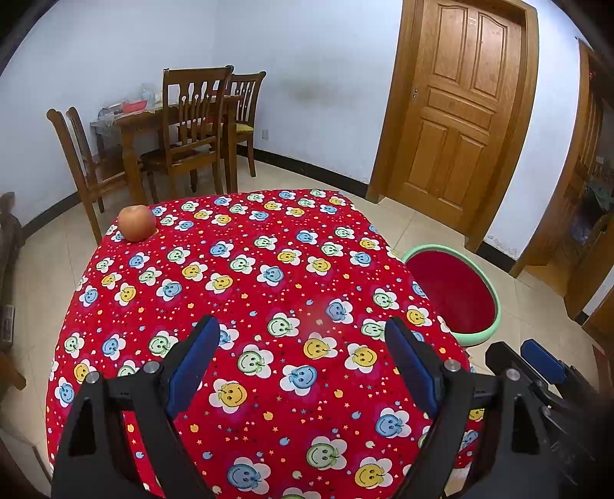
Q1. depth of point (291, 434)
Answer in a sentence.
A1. It's about 7 inches away.

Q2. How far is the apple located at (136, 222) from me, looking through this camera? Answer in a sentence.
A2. It's roughly 13 inches from the lens.

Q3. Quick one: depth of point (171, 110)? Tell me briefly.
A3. Close to 34 inches.

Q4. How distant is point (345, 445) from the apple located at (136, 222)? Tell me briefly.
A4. roughly 17 inches

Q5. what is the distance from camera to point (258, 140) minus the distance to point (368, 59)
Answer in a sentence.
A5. Depth difference is 38 inches.

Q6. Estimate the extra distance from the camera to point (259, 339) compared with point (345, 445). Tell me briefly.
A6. Something like 3 inches.

